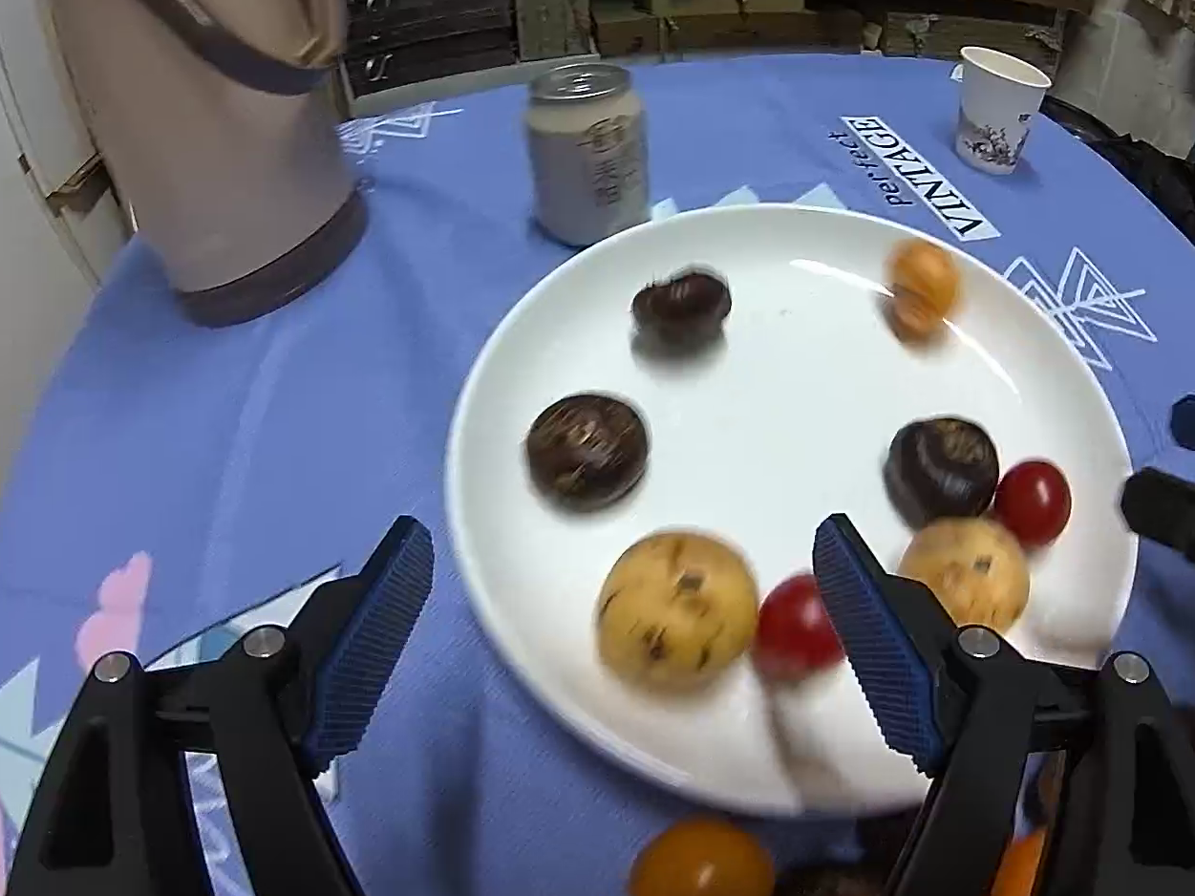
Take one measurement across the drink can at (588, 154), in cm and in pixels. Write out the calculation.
Real size: about 6.3 cm
Opposite edges: (528, 160), (648, 149)
Apparent size = sqrt((648 - 528)^2 + (160 - 149)^2) = 121 px
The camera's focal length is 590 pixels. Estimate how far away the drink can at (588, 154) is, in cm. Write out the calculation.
Depth = focal length * real size / apparent size = 590 * 6.3 / 121 = 30.7 cm
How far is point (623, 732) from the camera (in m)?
0.130
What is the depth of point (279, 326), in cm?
30.4
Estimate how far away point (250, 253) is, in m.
0.292
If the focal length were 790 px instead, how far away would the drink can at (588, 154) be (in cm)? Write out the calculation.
Depth = focal length * real size / apparent size = 790 * 6.3 / 121 = 41.1 cm
